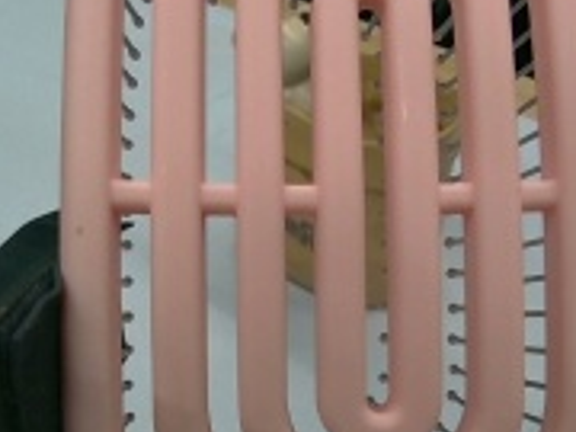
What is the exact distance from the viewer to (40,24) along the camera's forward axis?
0.483m

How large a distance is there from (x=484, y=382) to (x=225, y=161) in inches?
11.73

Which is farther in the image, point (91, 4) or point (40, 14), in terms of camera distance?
point (40, 14)

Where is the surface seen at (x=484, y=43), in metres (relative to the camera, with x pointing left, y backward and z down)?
(-0.022, -0.078, -0.019)

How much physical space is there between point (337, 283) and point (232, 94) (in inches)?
14.05

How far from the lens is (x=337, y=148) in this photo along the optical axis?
0.074 m

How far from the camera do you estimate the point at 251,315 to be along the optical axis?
0.071m

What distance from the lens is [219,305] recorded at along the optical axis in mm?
278

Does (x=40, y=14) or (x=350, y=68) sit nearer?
(x=350, y=68)

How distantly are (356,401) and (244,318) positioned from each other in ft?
0.047

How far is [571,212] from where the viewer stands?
74 mm

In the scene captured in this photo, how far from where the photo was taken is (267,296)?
2.81 inches

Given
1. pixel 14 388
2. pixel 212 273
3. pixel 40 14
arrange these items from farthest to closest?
1. pixel 40 14
2. pixel 212 273
3. pixel 14 388

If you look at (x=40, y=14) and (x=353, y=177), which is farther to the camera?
(x=40, y=14)

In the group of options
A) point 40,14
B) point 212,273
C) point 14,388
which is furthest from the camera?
point 40,14

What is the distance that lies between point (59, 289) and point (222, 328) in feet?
0.658

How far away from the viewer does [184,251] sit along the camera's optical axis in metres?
0.071

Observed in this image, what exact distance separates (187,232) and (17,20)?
0.472 metres

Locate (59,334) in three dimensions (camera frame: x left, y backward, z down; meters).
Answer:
(0.023, -0.071, 0.012)

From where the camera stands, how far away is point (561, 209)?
2.95 inches

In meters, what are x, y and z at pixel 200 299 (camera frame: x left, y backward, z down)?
(0.009, -0.072, 0.009)

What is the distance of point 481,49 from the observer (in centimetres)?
7.8

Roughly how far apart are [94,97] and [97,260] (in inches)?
0.67
